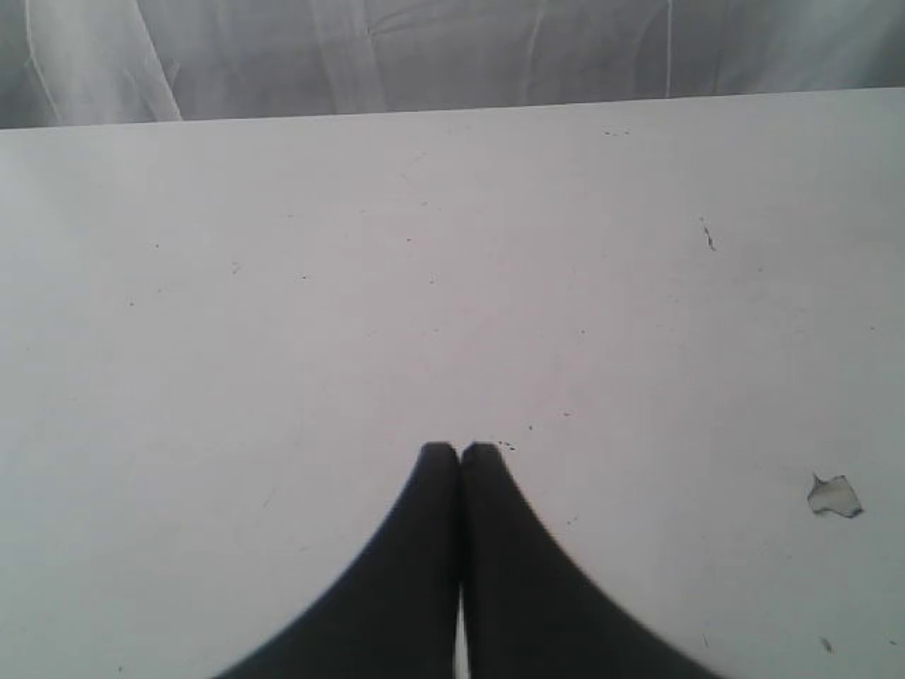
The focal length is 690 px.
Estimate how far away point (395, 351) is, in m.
0.398
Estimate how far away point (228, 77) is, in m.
0.732
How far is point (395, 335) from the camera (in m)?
0.410
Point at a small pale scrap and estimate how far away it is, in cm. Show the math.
Position in the image: (836, 497)
Edges: (808, 495), (857, 497)
Size in pixels = sqrt((857 - 808)^2 + (497 - 495)^2) = 49 px
Actual size: about 2.0 cm
Depth = focal length * actual size / size in pixels = 690 * 2.0 / 49 = 28.2 cm
